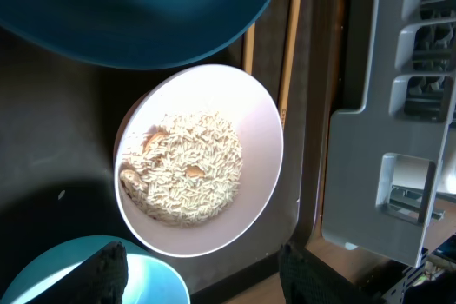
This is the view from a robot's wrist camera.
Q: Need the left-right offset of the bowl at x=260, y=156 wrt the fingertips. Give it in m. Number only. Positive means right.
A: 0.044
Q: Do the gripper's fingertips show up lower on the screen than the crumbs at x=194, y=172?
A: Yes
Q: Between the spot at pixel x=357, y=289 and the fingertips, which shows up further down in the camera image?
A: The spot at pixel x=357, y=289
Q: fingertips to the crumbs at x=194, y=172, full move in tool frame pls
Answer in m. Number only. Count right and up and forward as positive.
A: (-0.005, -0.028, 0.108)
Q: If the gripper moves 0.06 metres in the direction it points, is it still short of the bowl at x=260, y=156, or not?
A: Yes
